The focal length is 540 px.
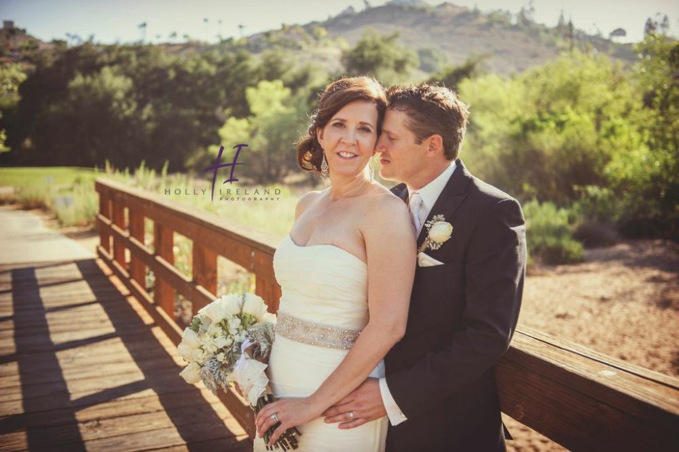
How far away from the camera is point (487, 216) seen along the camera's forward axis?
1.47 m

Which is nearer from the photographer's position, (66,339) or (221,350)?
(221,350)

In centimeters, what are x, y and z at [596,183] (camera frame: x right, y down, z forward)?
(726, -120, 1532)

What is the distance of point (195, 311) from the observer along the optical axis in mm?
3783

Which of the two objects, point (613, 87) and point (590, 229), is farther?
point (613, 87)

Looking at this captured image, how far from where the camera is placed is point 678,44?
12352 mm

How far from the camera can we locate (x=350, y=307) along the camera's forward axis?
179 cm

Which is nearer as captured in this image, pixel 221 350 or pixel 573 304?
pixel 221 350

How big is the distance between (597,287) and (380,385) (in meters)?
8.45

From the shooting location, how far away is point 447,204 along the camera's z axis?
159 cm

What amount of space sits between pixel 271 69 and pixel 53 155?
17317mm

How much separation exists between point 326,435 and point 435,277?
0.64 meters

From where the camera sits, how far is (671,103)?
1255 centimetres

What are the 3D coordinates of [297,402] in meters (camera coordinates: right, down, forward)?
(-0.14, 0.56, 1.73)

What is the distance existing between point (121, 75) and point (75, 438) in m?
41.3

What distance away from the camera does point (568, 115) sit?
1761cm

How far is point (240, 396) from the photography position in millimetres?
3035

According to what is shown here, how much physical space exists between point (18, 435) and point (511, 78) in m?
49.5

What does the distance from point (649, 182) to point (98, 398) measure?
41.6 ft

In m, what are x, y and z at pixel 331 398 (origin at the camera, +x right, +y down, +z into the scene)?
(-0.02, 0.53, 1.66)

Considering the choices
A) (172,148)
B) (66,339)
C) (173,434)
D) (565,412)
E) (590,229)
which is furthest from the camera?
(172,148)

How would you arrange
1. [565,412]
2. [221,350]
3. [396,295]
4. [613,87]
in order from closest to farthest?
1. [565,412]
2. [396,295]
3. [221,350]
4. [613,87]

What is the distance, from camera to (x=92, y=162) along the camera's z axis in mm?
36250
